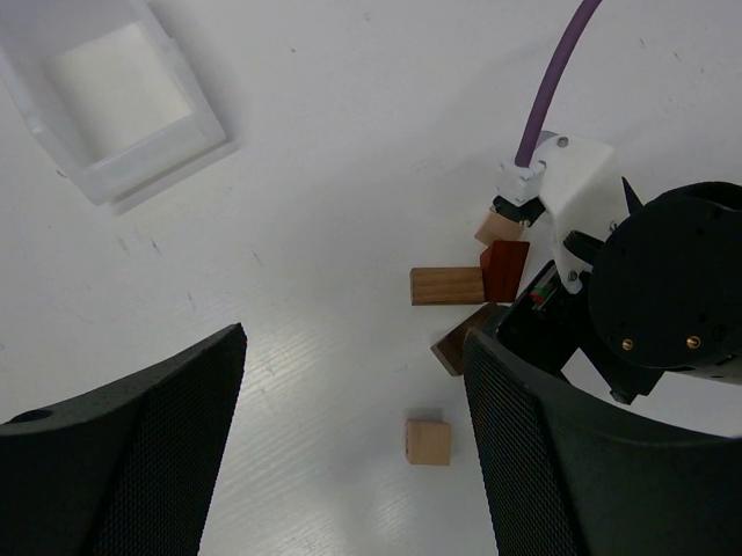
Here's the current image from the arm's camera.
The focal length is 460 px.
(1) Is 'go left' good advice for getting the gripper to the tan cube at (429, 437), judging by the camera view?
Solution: no
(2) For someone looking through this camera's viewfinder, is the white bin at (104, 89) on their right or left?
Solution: left
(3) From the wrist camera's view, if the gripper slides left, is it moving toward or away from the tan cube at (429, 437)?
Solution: away from
